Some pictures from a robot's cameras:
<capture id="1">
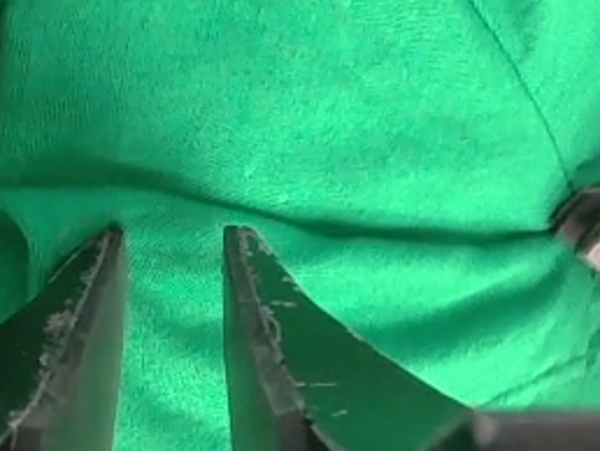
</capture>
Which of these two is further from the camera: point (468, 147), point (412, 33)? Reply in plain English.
Point (468, 147), it's more distant.

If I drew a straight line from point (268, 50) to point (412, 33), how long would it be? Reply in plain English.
I'd say 3.3 centimeters.

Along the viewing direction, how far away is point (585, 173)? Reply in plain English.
Maybe 24.7 centimeters.

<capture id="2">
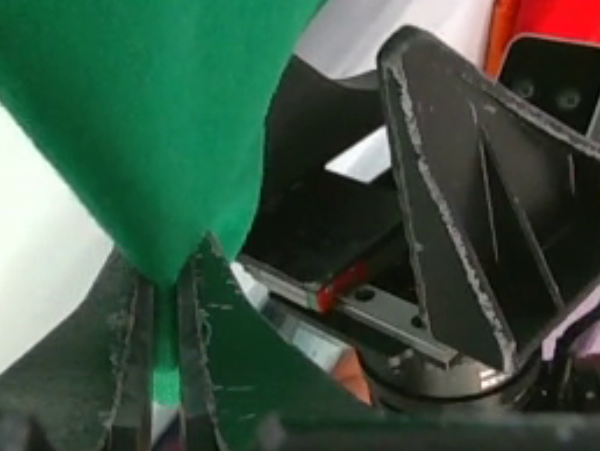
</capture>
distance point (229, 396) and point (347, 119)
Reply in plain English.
The distance is about 22.8 centimeters.

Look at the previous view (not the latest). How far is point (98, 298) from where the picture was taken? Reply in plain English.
Depth: 12.1 centimeters.

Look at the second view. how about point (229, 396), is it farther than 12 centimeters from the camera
No.

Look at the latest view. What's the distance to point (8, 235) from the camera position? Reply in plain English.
Somewhere near 24.2 centimeters.

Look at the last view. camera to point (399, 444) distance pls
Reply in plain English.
3.5 centimeters, roughly.

